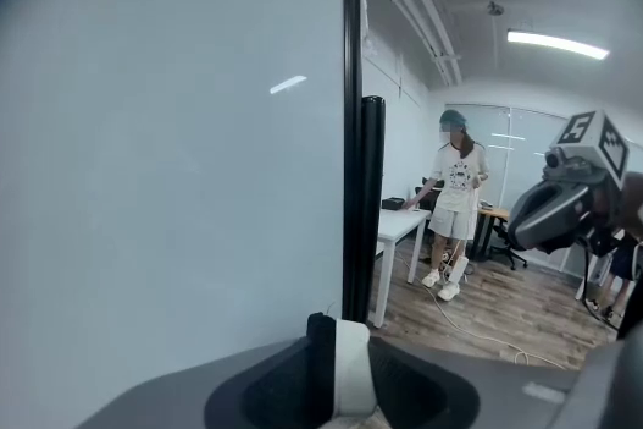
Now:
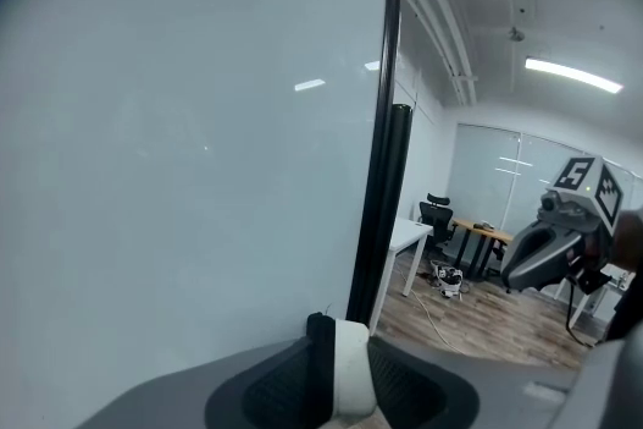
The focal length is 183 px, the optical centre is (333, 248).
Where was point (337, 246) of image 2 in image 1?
[321, 246]
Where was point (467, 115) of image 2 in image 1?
[454, 95]
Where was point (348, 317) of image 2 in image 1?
[344, 315]
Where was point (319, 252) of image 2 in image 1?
[302, 255]
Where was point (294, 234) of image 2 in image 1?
[272, 241]
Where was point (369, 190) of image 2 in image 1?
[347, 186]
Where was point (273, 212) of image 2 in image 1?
[247, 224]
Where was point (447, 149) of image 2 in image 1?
[437, 132]
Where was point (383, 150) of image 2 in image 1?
[358, 145]
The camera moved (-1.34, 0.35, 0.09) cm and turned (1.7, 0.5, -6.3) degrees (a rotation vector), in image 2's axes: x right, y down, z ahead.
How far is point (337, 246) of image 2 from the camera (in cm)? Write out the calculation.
Match in image 1: (321, 246)
Lens distortion: small
Corrected for the turn = (321, 246) rotated by (-1.7, -0.5, 6.3) degrees = (319, 250)
Disparity in x = 319 - 337 = -18 px
Pixels from centre = 319 - 333 = -14 px
Depth = (focal length · move right - pixels from centre · move ahead) / disparity = (183 · (-1.34) - (-14) · 0.09) / (-18) = (-245.22 - (-1.26)) / (-18) = -243.96 / (-18) = 13.6 cm
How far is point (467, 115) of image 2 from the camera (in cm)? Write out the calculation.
Match in image 1: (454, 95)
Lens distortion: too large to triangulate
Depth ≈ 238.4 cm
